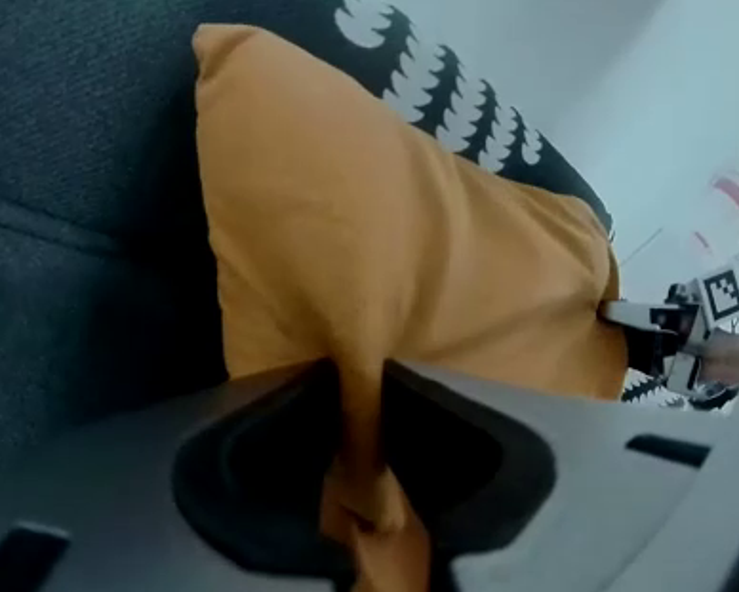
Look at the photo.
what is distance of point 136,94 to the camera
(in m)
approximately 0.121 m

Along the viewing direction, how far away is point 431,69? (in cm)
approximately 20.6 cm

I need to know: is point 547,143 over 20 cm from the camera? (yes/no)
yes

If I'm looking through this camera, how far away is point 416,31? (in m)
approximately 0.184 m

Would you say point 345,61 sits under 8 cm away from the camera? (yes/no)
no

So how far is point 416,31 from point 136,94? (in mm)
approximately 235 mm

